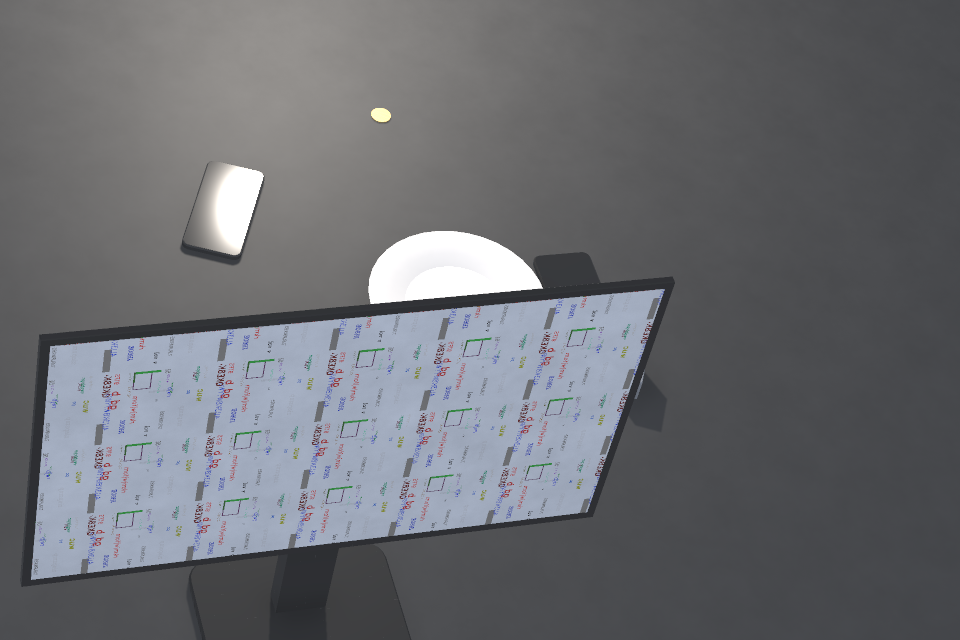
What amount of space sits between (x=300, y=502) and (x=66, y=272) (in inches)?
23.04

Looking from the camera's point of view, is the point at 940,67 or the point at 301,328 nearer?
the point at 301,328

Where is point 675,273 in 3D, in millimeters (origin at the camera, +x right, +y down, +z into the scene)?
(244, -58, 3158)

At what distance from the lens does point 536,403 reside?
2.52m

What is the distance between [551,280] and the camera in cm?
310.0

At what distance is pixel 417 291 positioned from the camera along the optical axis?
3.05 m

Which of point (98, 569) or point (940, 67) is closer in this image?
point (98, 569)

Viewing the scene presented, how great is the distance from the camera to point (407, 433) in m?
2.50

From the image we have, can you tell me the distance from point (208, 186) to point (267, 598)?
24.14 inches

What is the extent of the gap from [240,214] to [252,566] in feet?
1.72

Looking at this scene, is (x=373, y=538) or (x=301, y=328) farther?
(x=373, y=538)

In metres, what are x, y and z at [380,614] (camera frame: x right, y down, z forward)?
(-0.107, 0.317, 2.724)

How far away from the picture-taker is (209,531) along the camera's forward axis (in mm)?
2536

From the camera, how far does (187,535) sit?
2.53 metres

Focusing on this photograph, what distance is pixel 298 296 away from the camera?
3019 mm

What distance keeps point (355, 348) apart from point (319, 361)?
36 millimetres

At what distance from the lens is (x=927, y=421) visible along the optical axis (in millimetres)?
3069

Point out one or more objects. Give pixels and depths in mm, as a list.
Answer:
- phone [223,210]: 3079 mm
